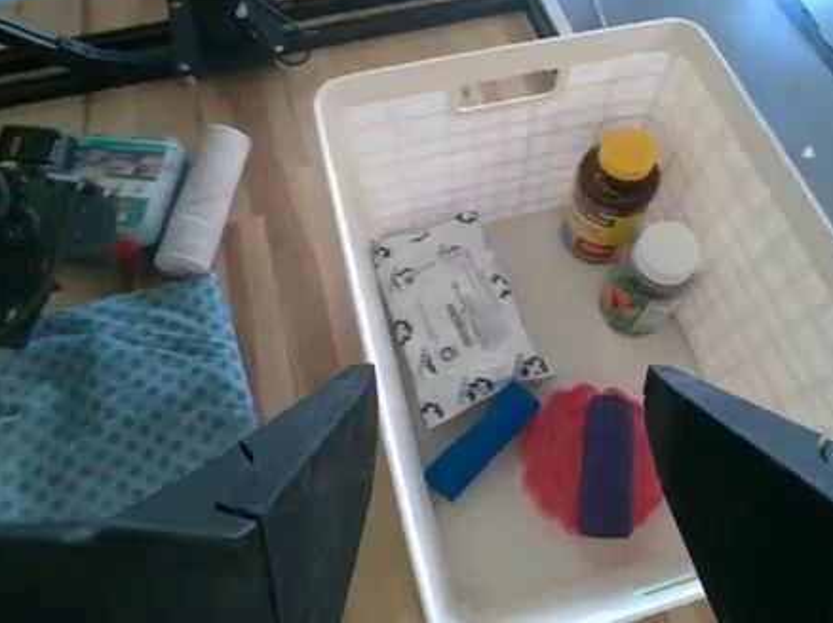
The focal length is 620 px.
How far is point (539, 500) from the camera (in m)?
0.505
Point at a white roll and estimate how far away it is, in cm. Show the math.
Position in the image: (206, 196)
Endpoints: (180, 194), (228, 211)
Span in pixels = √((228 - 180)² + (211 - 194)²) = 51 px
True span ≈ 4.8 cm
Distance from the camera = focal length × true span / span in pixels = 620 × 4.8 / 51 = 58.4 cm
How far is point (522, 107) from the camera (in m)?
0.516
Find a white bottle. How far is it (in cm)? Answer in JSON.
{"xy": [651, 270], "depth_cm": 49.8}
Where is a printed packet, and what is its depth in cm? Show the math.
Position in the image: (451, 310)
Endpoints: (408, 231), (487, 397)
Span in pixels = √((487 - 408)² + (397 - 231)²) = 184 px
True span ≈ 17.0 cm
Distance from the camera = focal length × true span / span in pixels = 620 × 17.0 / 184 = 57.3 cm
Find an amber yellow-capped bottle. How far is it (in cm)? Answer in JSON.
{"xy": [613, 175], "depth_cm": 53.3}
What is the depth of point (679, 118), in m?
0.512
